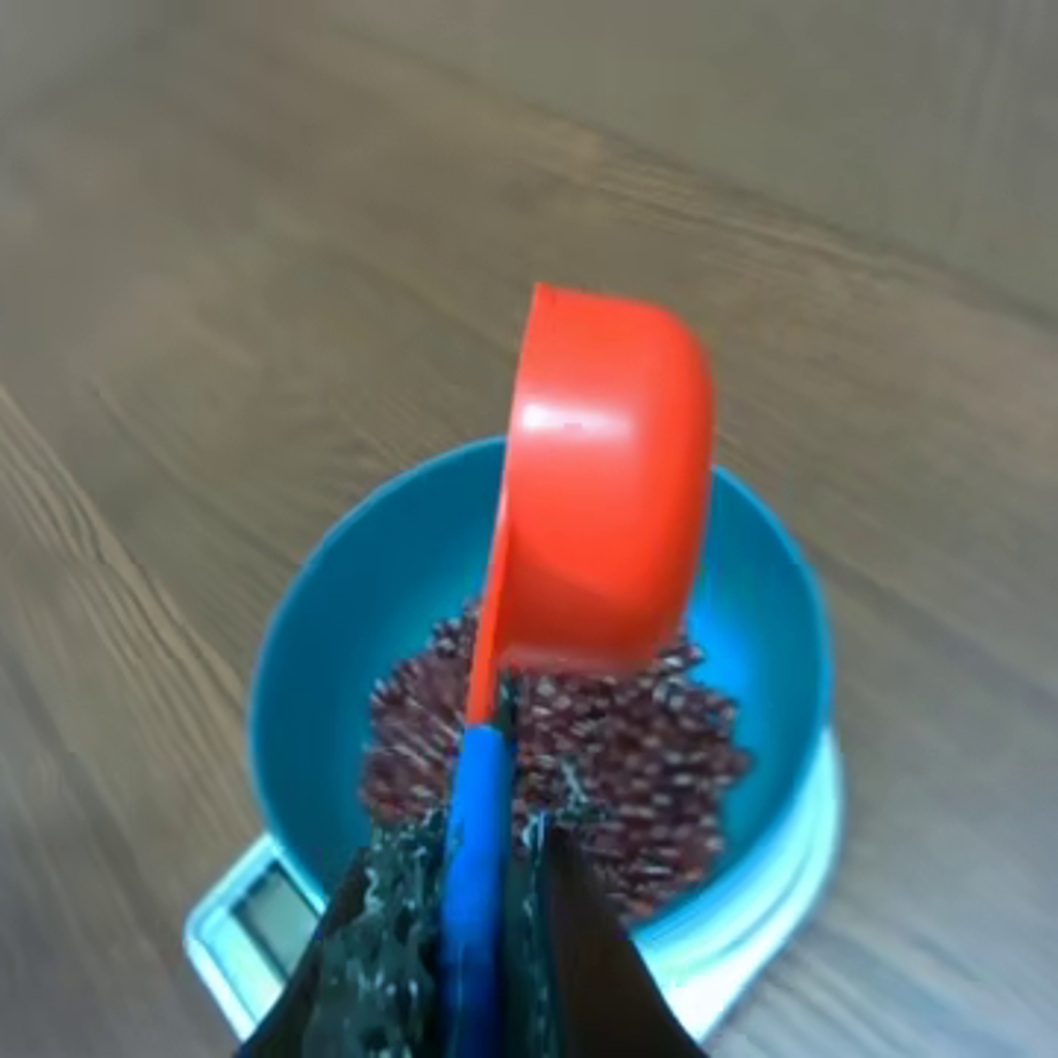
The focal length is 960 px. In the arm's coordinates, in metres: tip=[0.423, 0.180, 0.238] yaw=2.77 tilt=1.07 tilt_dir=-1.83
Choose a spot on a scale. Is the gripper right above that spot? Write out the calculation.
Scale: pixel (718, 938)
Spot straight below the gripper: (501, 875)
Error right in the picture ~ 0.020 m
Error up in the picture ~ 0.039 m (measured parallel to the ground, though from here the point appears below the landing spot)
Picture right, in the arm's axes = (cos(yaw), sin(yaw)) = (cos(2.77), sin(2.77)) = (-0.932, 0.363)
Picture up, in the arm's axes = (-sin(yaw), cos(yaw)) = (-0.363, -0.932)
Move = error right * picture right + error up * picture up = 0.020 * (-0.932, 0.363) + 0.039 * (-0.363, -0.932) = (-0.033, -0.029) m
Target = tip + move = (0.423, 0.180) + (-0.033, -0.029) = (0.390, 0.151) m
Distance to move = sqrt((-0.033)**2 + (-0.029)**2) = 0.044 m
Lined up (within 0.02 m)? 0.044 >= 0.02, so no
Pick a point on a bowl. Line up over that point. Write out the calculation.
Bowl: pixel (389, 574)
Spot straight below the gripper: (501, 875)
Error right in the picture ~ -0.077 m
Error up in the picture ~ 0.157 m
Picture right, in the arm's axes = (cos(yaw), sin(yaw)) = (cos(2.77), sin(2.77)) = (-0.932, 0.363)
Picture up, in the arm's axes = (-sin(yaw), cos(yaw)) = (-0.363, -0.932)
Move = error right * picture right + error up * picture up = -0.077 * (-0.932, 0.363) + 0.157 * (-0.363, -0.932) = (0.015, -0.174) m
Target = tip + move = (0.423, 0.180) + (0.015, -0.174) = (0.438, 0.006) m
Distance to move = sqrt(0.015**2 + (-0.174)**2) = 0.175 m
Lined up before the move (within 0.02 m)? 0.175 >= 0.02, so no
